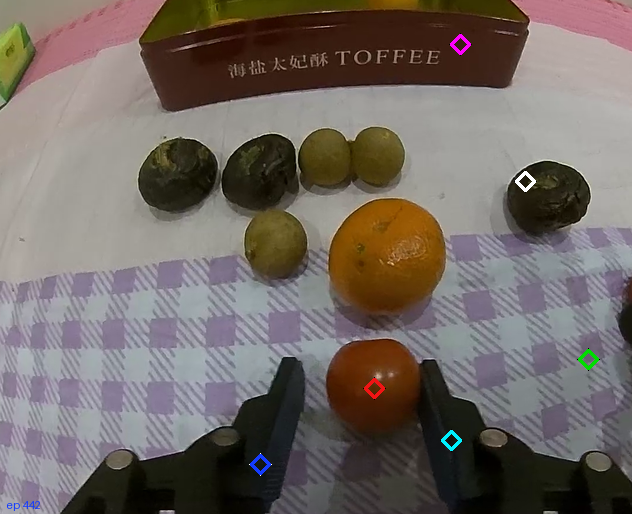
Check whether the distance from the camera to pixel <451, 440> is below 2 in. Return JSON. {"result": false}
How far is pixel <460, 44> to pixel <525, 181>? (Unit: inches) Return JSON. {"result_in": 3.8}
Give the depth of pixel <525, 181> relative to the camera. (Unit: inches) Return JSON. {"result_in": 5.7}
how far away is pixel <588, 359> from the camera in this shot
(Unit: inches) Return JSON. {"result_in": 4.7}
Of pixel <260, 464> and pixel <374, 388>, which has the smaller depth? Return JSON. {"result": "pixel <260, 464>"}
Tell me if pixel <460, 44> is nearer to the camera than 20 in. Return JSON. {"result": true}
